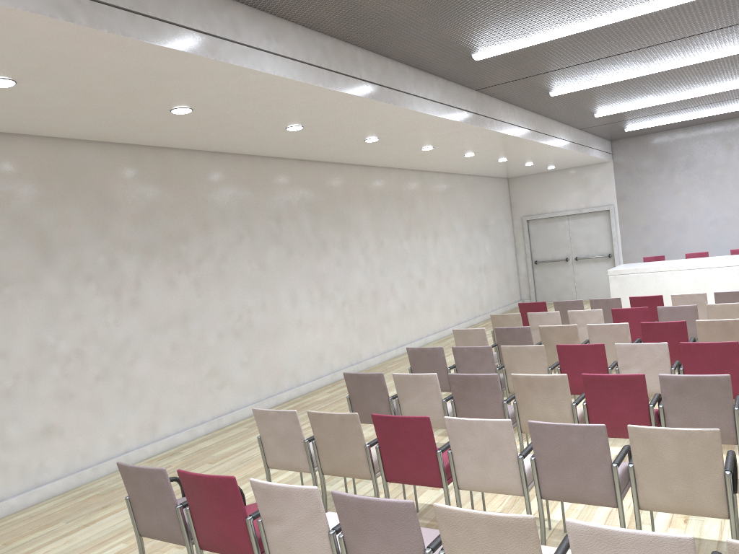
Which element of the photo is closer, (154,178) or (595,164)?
(154,178)

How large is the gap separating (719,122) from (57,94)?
570 inches

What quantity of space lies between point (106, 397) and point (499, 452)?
15.0 ft

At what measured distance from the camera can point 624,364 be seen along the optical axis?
19.2ft

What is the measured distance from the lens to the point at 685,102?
1166 centimetres

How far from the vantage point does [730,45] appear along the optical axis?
26.2ft

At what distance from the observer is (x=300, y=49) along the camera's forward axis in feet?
18.1

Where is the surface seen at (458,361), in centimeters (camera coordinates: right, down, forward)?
(94, 89, 674)

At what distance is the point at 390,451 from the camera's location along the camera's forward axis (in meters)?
4.36

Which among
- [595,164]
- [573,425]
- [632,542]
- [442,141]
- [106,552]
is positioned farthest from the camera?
[595,164]

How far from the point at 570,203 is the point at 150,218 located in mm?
12189

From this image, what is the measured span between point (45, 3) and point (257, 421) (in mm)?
3146

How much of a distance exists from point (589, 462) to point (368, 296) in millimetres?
7701

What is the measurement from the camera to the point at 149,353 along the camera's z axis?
7.27 meters

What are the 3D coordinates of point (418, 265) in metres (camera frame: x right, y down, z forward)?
(0.99, -0.25, 12.85)

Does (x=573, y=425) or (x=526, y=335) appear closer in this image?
(x=573, y=425)

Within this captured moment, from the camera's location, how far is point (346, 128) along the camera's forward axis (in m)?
7.76

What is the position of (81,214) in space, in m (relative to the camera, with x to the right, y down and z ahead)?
(-3.01, -0.66, 6.69)

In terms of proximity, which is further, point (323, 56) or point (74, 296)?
point (74, 296)

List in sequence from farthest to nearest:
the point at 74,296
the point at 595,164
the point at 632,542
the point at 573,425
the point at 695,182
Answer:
the point at 595,164 → the point at 695,182 → the point at 74,296 → the point at 573,425 → the point at 632,542

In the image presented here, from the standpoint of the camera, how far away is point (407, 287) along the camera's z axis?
12391 mm

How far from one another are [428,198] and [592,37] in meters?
6.69

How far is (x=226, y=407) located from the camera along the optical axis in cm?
820
